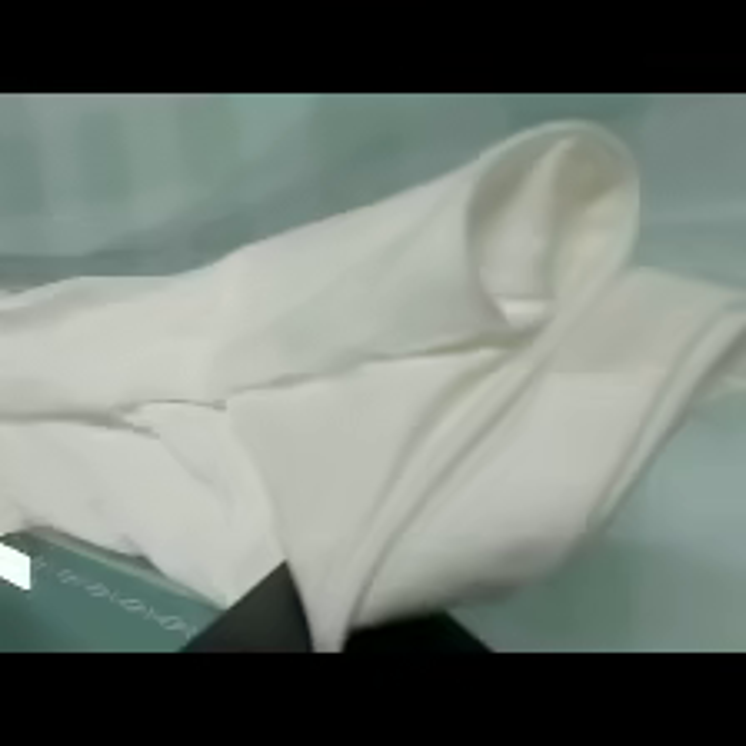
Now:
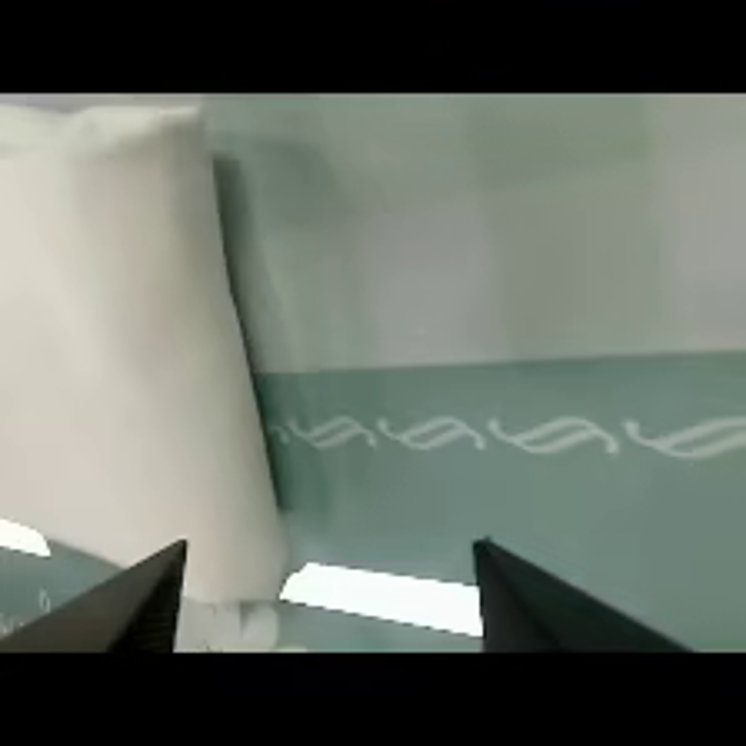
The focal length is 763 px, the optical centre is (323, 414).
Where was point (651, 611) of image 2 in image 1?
out of view
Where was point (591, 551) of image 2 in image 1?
out of view
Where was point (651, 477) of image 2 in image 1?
out of view
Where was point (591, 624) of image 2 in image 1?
on the gripper
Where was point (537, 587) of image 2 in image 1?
on the gripper
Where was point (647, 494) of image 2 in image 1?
out of view
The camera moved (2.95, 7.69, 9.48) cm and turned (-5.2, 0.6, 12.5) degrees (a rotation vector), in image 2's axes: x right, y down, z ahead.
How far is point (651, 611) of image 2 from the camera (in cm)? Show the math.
Match in image 1: out of view, so can't triangulate
Depth by eye: about 18.9 cm
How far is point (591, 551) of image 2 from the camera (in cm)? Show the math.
Match in image 1: out of view, so can't triangulate
Depth by eye: about 19.4 cm
